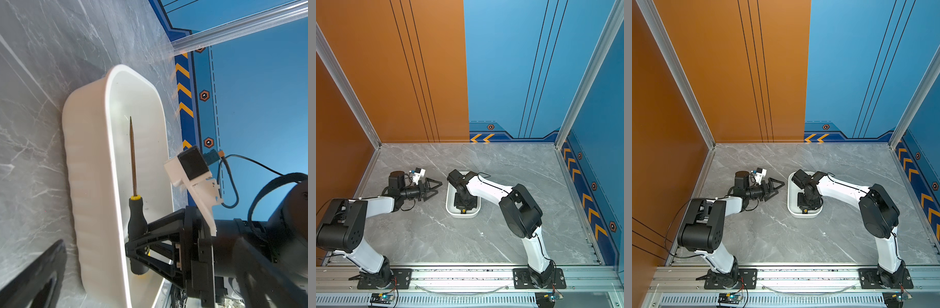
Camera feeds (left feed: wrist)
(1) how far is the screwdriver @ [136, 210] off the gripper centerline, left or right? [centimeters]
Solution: 1.9 cm to the left.
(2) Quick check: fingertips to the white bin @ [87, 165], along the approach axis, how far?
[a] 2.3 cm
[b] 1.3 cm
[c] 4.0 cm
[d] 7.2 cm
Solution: d
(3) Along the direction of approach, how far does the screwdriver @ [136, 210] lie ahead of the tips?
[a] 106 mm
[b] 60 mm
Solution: a
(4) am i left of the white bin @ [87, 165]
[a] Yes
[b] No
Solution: b
